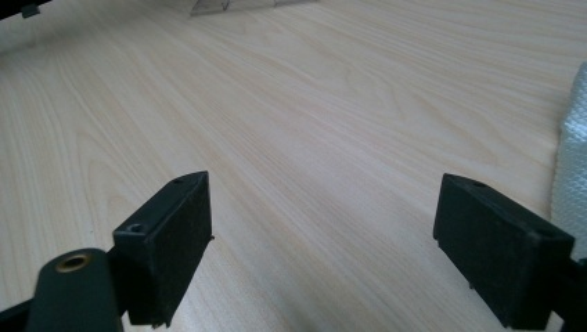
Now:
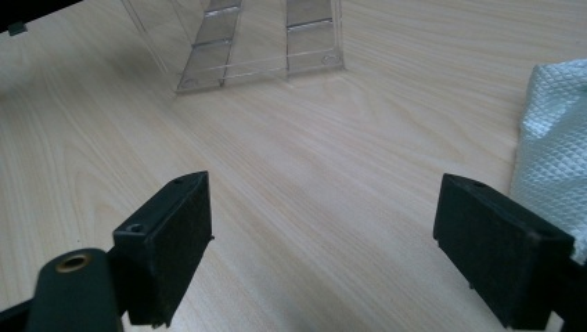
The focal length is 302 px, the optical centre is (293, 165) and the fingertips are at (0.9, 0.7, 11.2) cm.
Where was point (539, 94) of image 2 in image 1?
[585, 94]
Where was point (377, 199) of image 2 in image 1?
[404, 201]
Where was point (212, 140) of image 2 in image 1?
[229, 132]
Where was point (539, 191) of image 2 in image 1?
out of view
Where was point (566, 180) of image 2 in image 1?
out of view
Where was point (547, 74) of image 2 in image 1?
out of view
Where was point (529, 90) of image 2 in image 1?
[574, 89]
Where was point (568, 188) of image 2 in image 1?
out of view
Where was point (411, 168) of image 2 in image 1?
[441, 168]
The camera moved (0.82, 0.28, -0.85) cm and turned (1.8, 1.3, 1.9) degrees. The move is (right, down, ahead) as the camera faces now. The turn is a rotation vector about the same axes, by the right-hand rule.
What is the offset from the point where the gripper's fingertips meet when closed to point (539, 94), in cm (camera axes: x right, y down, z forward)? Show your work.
Same point in image 1: (585, 94)
Lens distortion: small
Corrected for the turn = (585, 94) rotated by (-1.8, -1.3, -1.9) degrees = (568, 96)
Disparity in x = 568 - 539 = 29 px
Pixels from centre = 568 - 293 = 275 px
Depth = (focal length * move right - pixels from centre * move ahead) / disparity = (302 * 0.82 - 275 * (-0.85)) / 29 = (247.64 - (-233.75)) / 29 = 481.39 / 29 = 16.6 cm
Right of the camera: about 13.7 cm
Down from the camera: about -4.0 cm
Offset = (right, down, depth) - fingertips = (13.7, -4.0, 16.6) - (0.9, 0.7, 11.2) = (12.8, -4.7, 5.4) cm
Between the fingers? no
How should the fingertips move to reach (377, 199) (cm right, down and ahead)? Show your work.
Same point in image 1: (404, 201)
Lens distortion: small
Corrected for the turn = (404, 201) rotated by (-1.8, -1.3, -1.9) degrees = (398, 207)
Disparity in x = 398 - 377 = 21 px
Pixels from centre = 398 - 293 = 105 px
Depth = (focal length * move right - pixels from centre * move ahead) / disparity = (302 * 0.82 - 105 * (-0.85)) / 21 = (247.64 - (-89.25)) / 21 = 336.89 / 21 = 16.0 cm
Right of the camera = (x - centre x) * depth / focal length = (377 - 293) * 16.0 / 302 = 4.5 cm
Down from the camera = (y - centre y) * depth / focal length = (199 - 165) * 16.0 / 302 = 1.8 cm
Offset = (right, down, depth) - fingertips = (4.5, 1.8, 16.0) - (0.9, 0.7, 11.2) = (3.6, 1.1, 4.8) cm
Between the fingers? no
